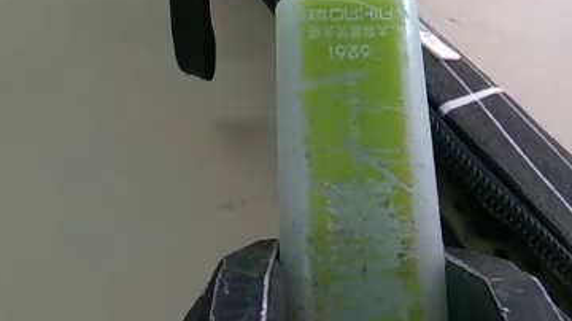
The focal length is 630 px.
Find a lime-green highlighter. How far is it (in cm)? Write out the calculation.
Position in the image: (356, 226)
Edge pixels: (285, 275), (444, 270)
Apparent size = √((444 - 285)² + (275 - 270)²) = 159 px
Actual size ≈ 2.3 cm
Depth = focal length · actual size / apparent size = 630 · 2.3 / 159 = 9.1 cm
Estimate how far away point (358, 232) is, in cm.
9.0
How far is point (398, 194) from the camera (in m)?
0.092
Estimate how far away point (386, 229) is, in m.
0.090
